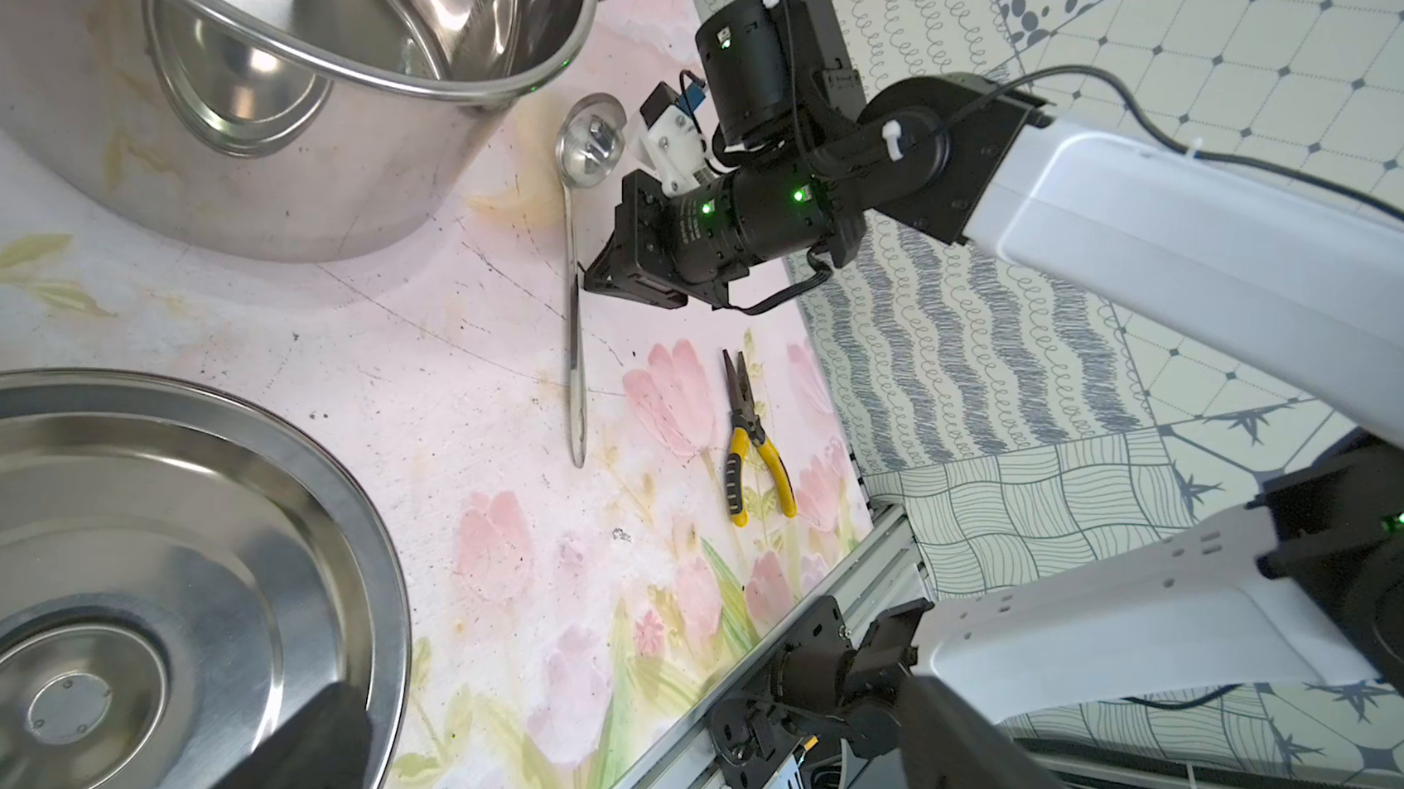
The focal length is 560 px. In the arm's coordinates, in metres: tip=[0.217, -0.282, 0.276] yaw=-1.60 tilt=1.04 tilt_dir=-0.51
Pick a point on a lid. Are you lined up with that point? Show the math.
Lid: pixel (126, 568)
Where the gripper would land if lowered straight down: (319, 669)
Offset right in the image: about -0.086 m
Offset up in the image: about 0.040 m
Image right, in the arm's axes = (cos(yaw), sin(yaw)) = (cos(-1.60), sin(-1.60)) = (-0.029, -1.000)
Image up, in the arm's axes = (-sin(yaw), cos(yaw)) = (1.000, -0.029)
Move = offset right * image right + offset up * image up = -0.086 * (-0.029, -1.000) + 0.040 * (1.000, -0.029) = (0.042, 0.085) m
New position = tip + move = (0.217, -0.282) + (0.042, 0.085) = (0.259, -0.197) m
Length of the move = sqrt(0.042^2 + 0.085^2) = 0.095 m
Lined up (within 0.02 m)? 0.095 >= 0.02, so no
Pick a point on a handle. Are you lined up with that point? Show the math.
Handle: pixel (739, 437)
Where the gripper would land if lowered straight down: (319, 669)
Offset right in the image: about 0.319 m
Offset up in the image: about 0.181 m
Image right, in the arm's axes = (cos(yaw), sin(yaw)) = (cos(-1.60), sin(-1.60)) = (-0.029, -1.000)
Image up, in the arm's axes = (-sin(yaw), cos(yaw)) = (1.000, -0.029)
Move = offset right * image right + offset up * image up = 0.319 * (-0.029, -1.000) + 0.181 * (1.000, -0.029) = (0.172, -0.324) m
New position = tip + move = (0.217, -0.282) + (0.172, -0.324) = (0.389, -0.606) m
Length of the move = sqrt(0.172^2 + (-0.324)^2) = 0.367 m
Lined up (within 0.02 m)? 0.367 >= 0.02, so no
